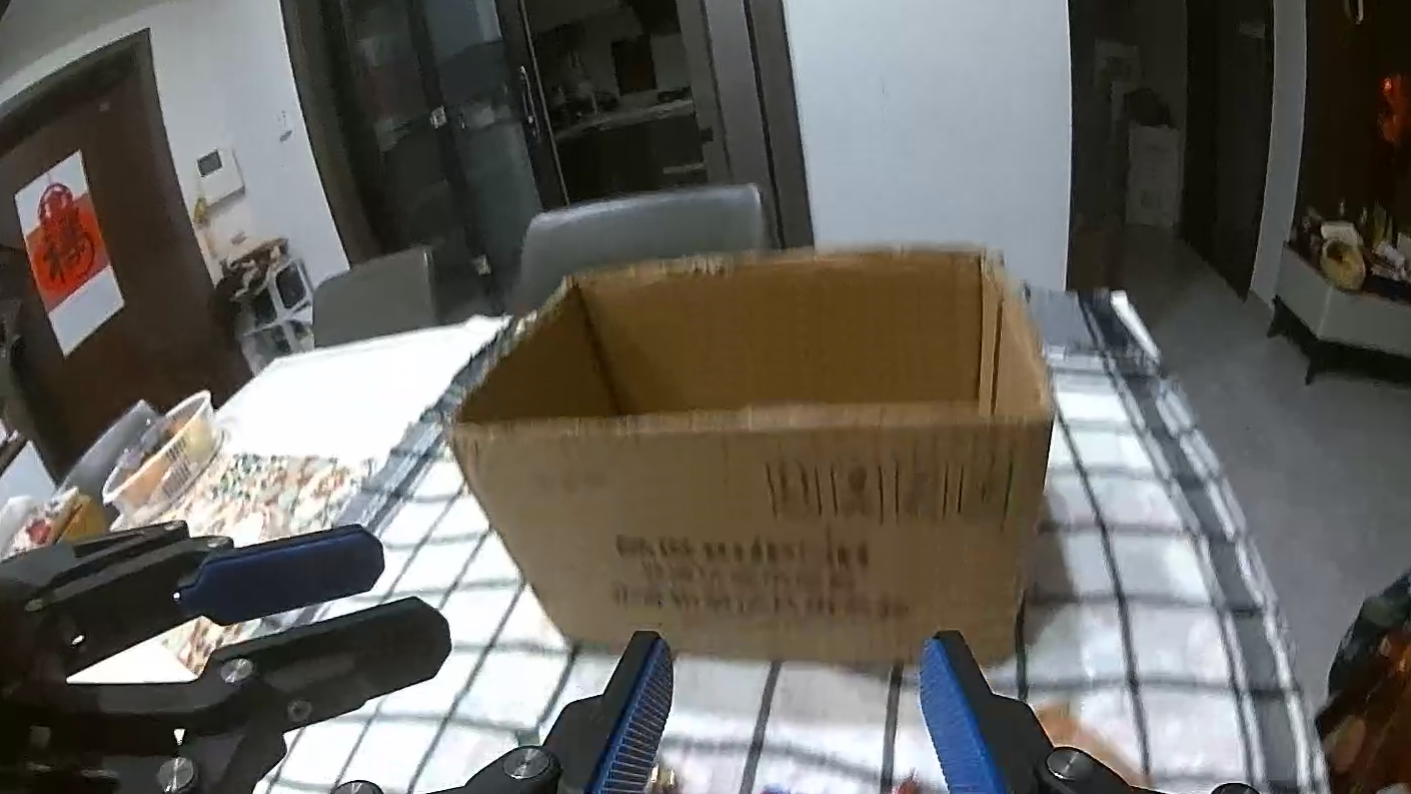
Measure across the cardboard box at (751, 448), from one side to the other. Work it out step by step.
Actual size ≈ 20.2 cm
Opposite edges: (751, 256), (751, 656)
Size in the image = 656 − 256 = 400 px
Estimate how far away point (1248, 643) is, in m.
0.253
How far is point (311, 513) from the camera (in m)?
0.463
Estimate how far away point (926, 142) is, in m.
1.171
